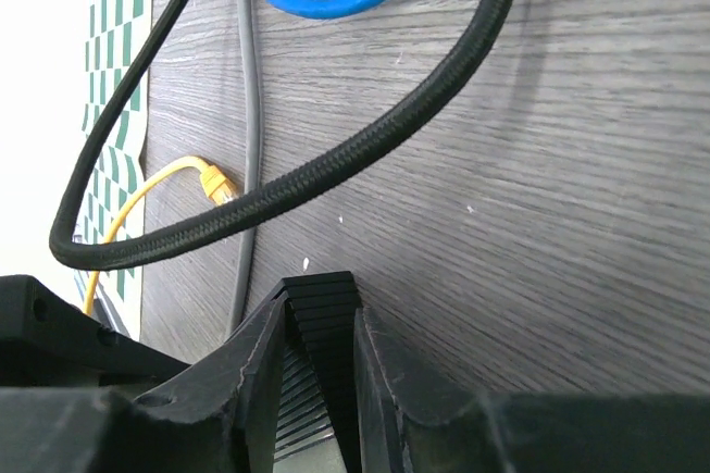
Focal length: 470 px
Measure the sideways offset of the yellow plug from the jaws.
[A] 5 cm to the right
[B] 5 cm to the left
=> [B] 5 cm to the left
